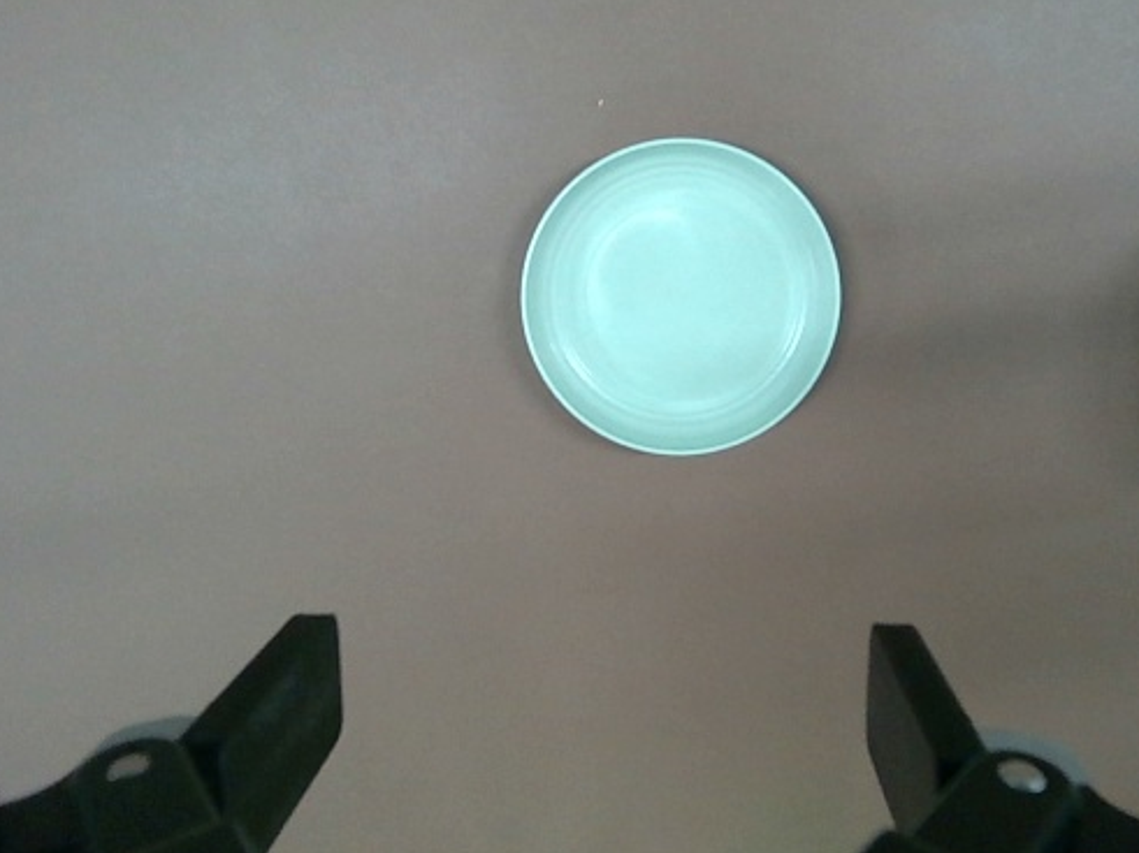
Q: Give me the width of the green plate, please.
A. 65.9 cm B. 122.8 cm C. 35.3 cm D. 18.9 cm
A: D.
